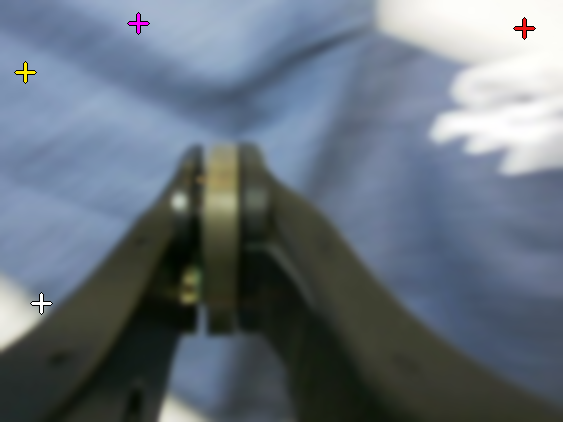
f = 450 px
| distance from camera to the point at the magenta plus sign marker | 179 millimeters |
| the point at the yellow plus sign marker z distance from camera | 179 millimeters |
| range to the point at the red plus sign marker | 184 millimeters |
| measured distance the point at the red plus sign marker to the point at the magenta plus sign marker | 153 millimeters |
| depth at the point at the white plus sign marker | 182 millimeters |
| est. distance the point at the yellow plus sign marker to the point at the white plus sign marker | 100 millimeters |
